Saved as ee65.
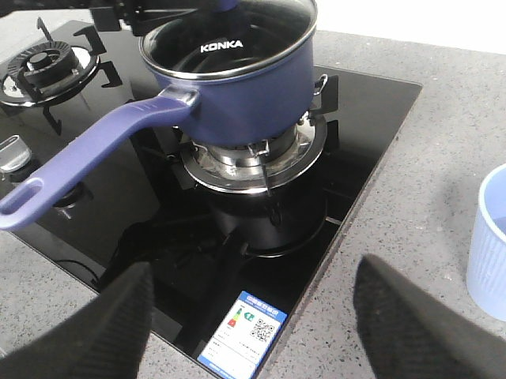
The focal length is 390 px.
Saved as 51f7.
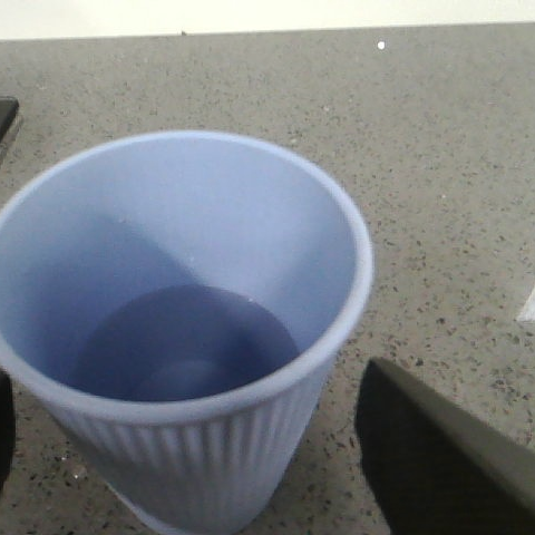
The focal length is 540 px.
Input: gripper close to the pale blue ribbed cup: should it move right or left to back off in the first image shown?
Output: Left.
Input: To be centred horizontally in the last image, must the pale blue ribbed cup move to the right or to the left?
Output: Right.
